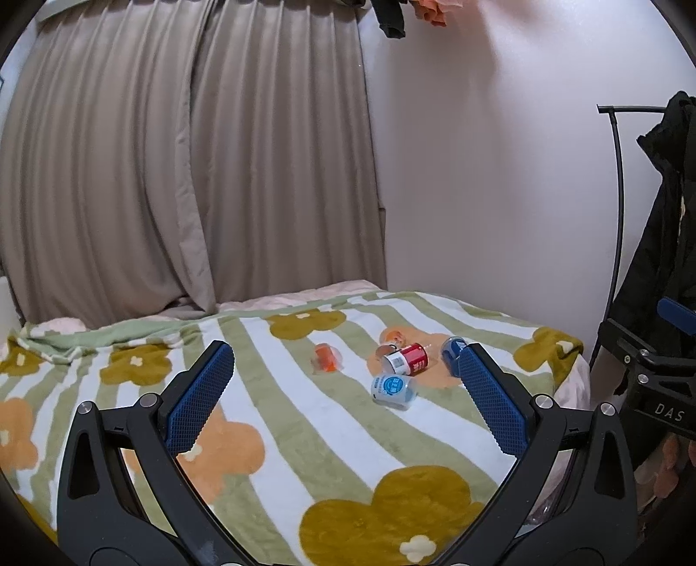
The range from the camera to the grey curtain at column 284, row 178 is 118 cm.
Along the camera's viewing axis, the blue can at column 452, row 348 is 53 cm out.
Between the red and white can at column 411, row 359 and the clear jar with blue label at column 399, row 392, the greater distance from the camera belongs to the red and white can.
